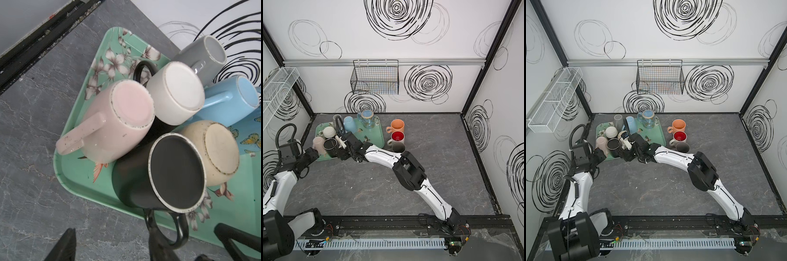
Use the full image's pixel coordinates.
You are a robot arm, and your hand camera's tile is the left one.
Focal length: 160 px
pointing line of jaws within 2 cm of the pink mug located at x=115, y=123
Write 1 for yes and 0 for no.
0
Report the horizontal and vertical correction that brings the gripper in line with the white mug located at x=174, y=93. Use centimetres. Reply in plain English.
The lateral and vertical move bringing the gripper in line with the white mug located at x=174, y=93 is 7.7 cm right and 5.3 cm up.
How far from the camera would you say the green tray located at x=78, y=177 is (centimetres)? Reply in plain English.
The picture puts the green tray located at x=78, y=177 at a depth of 22.3 cm.
Give the lateral move that would center the gripper on the green tray located at x=78, y=177. Use centimetres. Reply in plain English.
The off-center distance of the green tray located at x=78, y=177 from the gripper centerline is 4.5 cm left.
How far does the arm still need to advance before the fingertips are even with the pink mug located at x=115, y=123 (centimetres)? Reply in plain English.
In the pointing direction, the distance still to close between the jaws and the pink mug located at x=115, y=123 is 8.3 cm.
Estimate the camera's range to the cream mug located at x=216, y=152. Use centimetres. Reply in plain English.
Seen from the camera, the cream mug located at x=216, y=152 lies at a depth of 20.3 cm.
